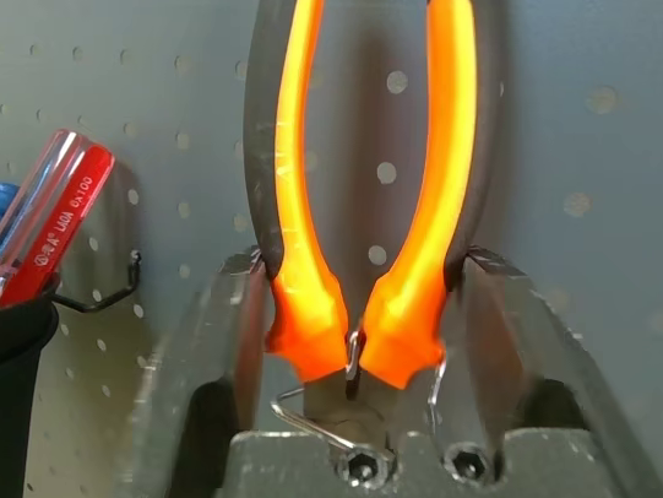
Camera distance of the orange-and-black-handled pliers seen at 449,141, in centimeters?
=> The orange-and-black-handled pliers seen at 449,141 sits about 11.4 centimeters away.
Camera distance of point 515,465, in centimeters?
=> Point 515,465 sits about 6.9 centimeters away.
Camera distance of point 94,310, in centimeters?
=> Point 94,310 sits about 18.8 centimeters away.
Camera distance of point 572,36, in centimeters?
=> Point 572,36 sits about 10.8 centimeters away.
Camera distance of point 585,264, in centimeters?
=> Point 585,264 sits about 11.9 centimeters away.
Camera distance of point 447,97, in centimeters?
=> Point 447,97 sits about 11.2 centimeters away.
